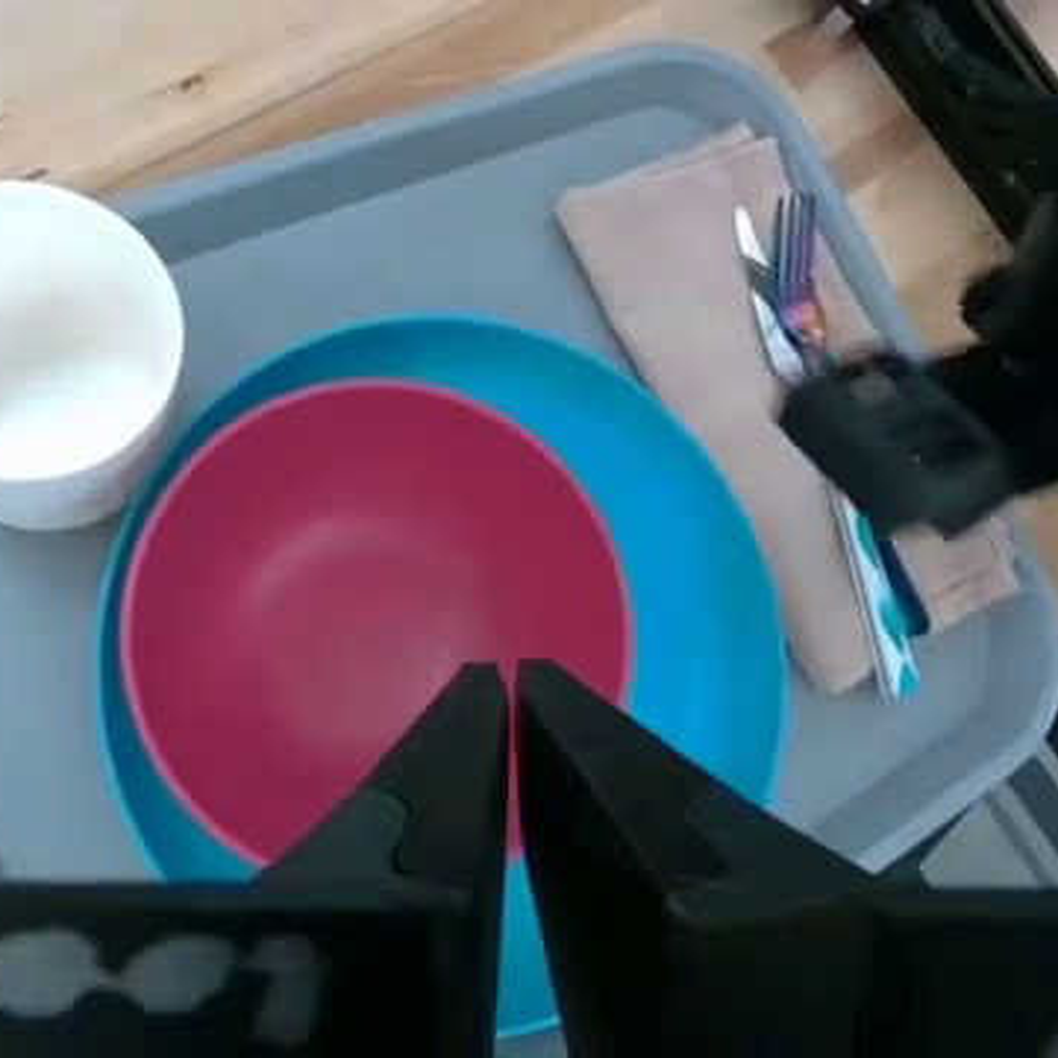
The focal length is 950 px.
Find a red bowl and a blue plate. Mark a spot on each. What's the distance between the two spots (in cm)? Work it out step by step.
Red bowl: pixel (377, 548), depth ≈ 34.0 cm
Blue plate: pixel (709, 645), depth ≈ 38.0 cm
Gap in the image plane ≈ 13.6 cm
Depth gap = 38.0 − 34.0 = 4.0 cm
Total distance = √(gap in the image plane² + depth gap²) = √(13.6² + 4.0²) = 14.2 cm
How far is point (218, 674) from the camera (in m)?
0.307
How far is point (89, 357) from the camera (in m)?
0.316
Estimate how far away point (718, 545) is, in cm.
38.1
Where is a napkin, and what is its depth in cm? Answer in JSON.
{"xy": [645, 221], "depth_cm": 42.5}
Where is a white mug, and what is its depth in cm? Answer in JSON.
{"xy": [4, 354], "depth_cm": 31.1}
